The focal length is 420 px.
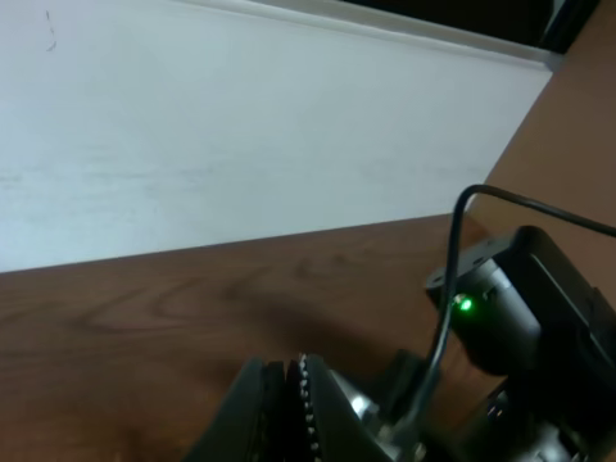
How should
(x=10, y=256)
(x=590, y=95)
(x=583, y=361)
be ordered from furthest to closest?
(x=590, y=95)
(x=10, y=256)
(x=583, y=361)

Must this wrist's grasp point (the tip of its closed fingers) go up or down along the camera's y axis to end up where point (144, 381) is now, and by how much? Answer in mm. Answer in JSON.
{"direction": "down", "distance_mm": 138}

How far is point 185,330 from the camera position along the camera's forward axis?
534mm

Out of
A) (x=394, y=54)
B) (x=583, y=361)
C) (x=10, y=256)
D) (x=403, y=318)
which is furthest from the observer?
(x=403, y=318)

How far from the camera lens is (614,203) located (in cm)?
80.3

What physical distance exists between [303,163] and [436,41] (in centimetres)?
27.4

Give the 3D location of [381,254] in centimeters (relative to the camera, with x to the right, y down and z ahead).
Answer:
(13.9, 4.5, 80.7)

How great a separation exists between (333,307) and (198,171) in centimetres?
29.0

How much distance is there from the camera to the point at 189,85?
1.581 feet

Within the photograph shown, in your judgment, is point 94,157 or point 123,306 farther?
point 123,306

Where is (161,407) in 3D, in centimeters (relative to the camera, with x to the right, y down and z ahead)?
(-16.2, 19.4, 44.8)

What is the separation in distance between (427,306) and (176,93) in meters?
0.528

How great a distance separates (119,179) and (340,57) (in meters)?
0.333

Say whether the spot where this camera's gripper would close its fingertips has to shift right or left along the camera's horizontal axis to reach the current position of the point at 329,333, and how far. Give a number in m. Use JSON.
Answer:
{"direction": "right", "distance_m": 0.036}

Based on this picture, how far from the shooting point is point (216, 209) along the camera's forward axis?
62.9 cm

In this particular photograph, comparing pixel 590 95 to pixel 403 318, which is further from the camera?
pixel 590 95

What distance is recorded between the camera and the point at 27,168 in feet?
1.460

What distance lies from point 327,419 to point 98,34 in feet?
1.491

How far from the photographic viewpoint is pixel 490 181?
99.6 centimetres

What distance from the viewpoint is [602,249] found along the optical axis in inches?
32.60

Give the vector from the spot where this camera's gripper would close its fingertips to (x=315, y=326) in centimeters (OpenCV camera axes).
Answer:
(1.6, 10.6, 51.8)

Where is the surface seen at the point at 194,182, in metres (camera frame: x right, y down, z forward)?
(-0.159, -0.067, 0.575)

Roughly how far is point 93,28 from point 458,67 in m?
0.559

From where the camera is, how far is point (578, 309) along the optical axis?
0.206 m

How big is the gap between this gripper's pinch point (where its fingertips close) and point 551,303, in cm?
16.9

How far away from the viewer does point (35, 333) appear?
1.519 ft

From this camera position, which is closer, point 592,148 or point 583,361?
point 583,361
